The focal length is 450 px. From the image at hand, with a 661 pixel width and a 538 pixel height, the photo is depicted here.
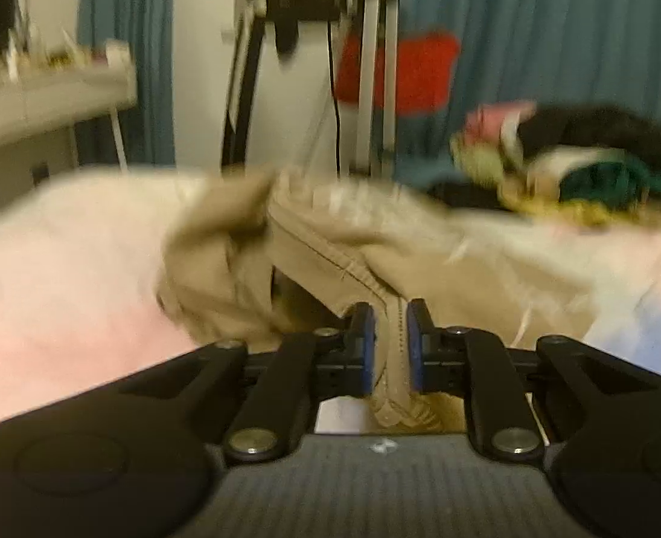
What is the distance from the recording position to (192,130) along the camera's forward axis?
2018mm

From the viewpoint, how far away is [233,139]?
1210mm

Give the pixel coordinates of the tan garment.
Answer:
[343,253]

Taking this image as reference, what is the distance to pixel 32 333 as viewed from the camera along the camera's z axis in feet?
0.805

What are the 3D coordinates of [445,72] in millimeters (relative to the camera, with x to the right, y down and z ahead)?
(270, -467, 967)

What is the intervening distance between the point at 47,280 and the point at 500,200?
941mm

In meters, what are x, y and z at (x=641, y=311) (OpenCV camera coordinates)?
(0.262, 0.045, 0.315)

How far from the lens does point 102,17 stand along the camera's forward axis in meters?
1.734

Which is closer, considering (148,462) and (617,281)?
(148,462)

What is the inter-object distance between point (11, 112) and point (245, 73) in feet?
2.524

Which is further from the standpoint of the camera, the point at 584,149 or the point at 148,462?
the point at 584,149

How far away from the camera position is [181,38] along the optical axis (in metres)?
1.866

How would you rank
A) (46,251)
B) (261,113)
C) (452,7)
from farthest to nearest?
1. (261,113)
2. (452,7)
3. (46,251)

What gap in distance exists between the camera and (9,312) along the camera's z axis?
25.7cm

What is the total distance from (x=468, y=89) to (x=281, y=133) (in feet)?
2.573

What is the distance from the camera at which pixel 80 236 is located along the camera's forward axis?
362 millimetres

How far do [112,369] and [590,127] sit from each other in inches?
39.13

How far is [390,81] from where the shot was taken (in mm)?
1024
